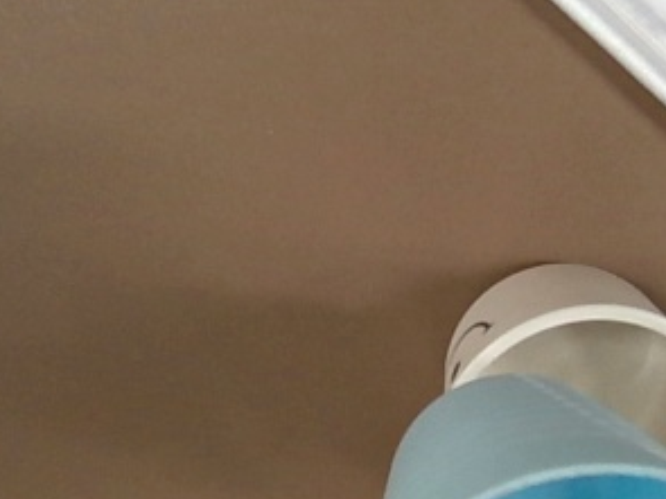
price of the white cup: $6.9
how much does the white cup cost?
the white cup costs $6.9.
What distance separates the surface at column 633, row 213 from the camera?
0.316m
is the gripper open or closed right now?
can't tell, the gripper's fingers aren't visible in this photo.
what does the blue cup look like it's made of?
it looks like it's made of plastic.
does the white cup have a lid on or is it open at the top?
open at the top
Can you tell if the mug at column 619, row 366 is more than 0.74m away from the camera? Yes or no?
No
